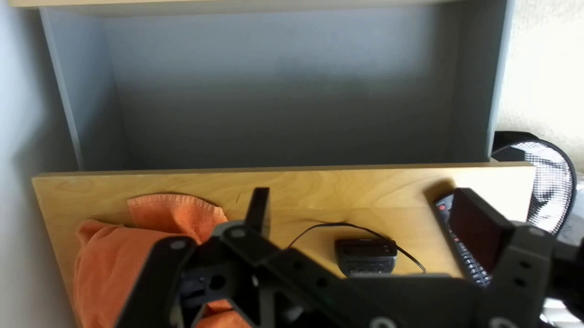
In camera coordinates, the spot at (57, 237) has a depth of 55.9 cm.
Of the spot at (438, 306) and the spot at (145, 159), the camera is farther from the spot at (145, 159).
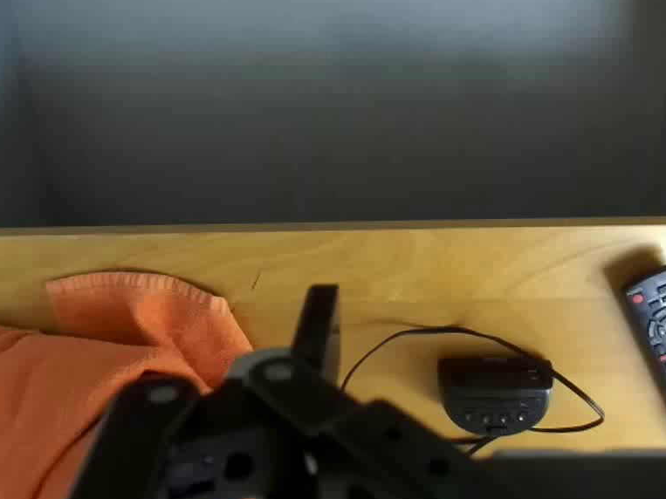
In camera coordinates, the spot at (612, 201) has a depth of 73.4 cm.
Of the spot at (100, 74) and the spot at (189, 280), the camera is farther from the spot at (100, 74).
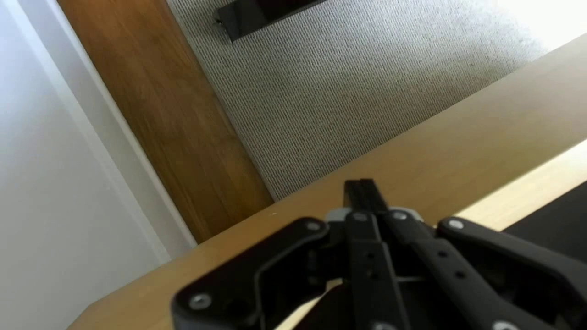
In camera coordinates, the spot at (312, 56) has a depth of 86.4 cm.
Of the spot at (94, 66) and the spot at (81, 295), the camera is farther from the spot at (94, 66).
